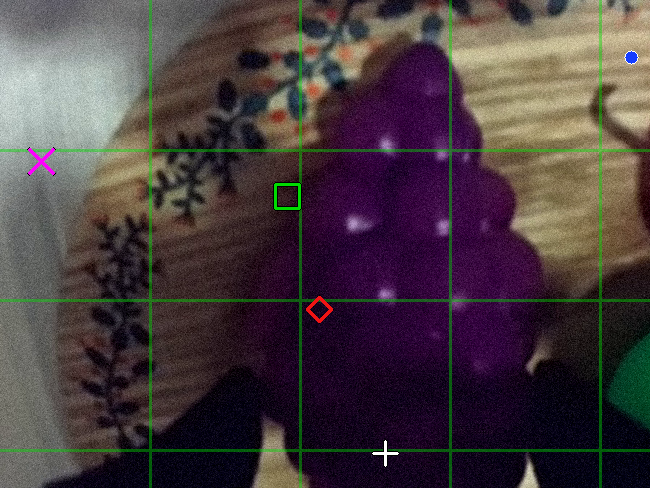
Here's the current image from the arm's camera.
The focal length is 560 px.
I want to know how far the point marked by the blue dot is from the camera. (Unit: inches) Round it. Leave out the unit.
5
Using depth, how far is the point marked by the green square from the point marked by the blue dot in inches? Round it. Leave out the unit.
4
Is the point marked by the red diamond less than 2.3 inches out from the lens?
No.
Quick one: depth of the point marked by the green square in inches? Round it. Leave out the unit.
6
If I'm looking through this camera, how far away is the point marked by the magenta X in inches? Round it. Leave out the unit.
6
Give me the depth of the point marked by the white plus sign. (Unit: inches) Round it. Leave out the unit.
4
